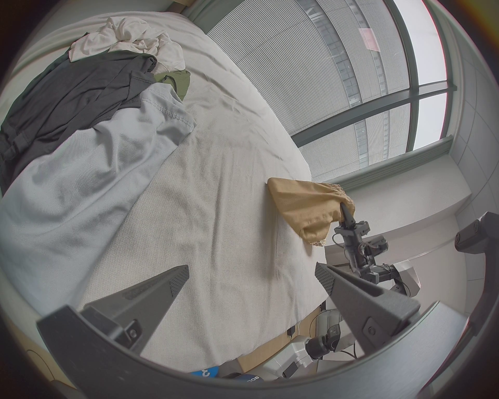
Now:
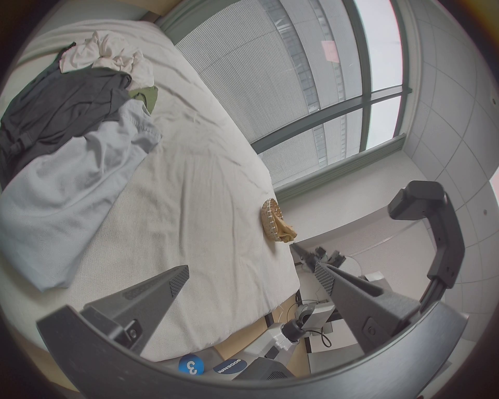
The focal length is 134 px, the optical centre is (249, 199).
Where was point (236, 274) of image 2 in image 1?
[271, 286]
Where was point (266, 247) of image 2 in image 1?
[303, 253]
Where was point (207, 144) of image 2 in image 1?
[247, 134]
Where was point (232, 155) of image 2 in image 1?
[274, 148]
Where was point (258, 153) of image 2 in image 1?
[298, 146]
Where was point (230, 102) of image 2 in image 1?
[269, 91]
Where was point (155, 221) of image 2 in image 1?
[183, 230]
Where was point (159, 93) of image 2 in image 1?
[192, 78]
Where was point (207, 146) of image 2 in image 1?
[248, 137]
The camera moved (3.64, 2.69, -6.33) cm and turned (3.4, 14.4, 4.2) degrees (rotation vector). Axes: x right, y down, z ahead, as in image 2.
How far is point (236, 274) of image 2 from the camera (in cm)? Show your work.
Match in image 1: (271, 286)
Lens distortion: too large to triangulate
Depth by eye: about 38.8 cm
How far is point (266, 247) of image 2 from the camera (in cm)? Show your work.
Match in image 1: (303, 253)
Lens distortion: small
Corrected for the turn = (303, 253) rotated by (-3.4, -14.4, -4.2) degrees = (271, 256)
Parallax in y = 256 - 247 = 9 px, too small to triangulate
Depth by eye: about 67.1 cm
